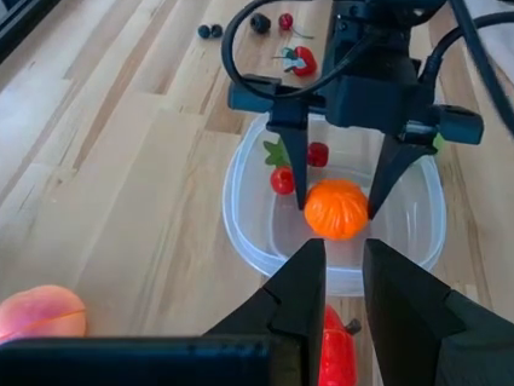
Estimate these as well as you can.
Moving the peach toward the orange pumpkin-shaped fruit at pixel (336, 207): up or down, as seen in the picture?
up
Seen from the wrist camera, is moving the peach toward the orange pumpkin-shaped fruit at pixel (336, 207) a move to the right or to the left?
right
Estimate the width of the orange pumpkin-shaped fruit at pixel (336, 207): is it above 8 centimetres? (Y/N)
N.
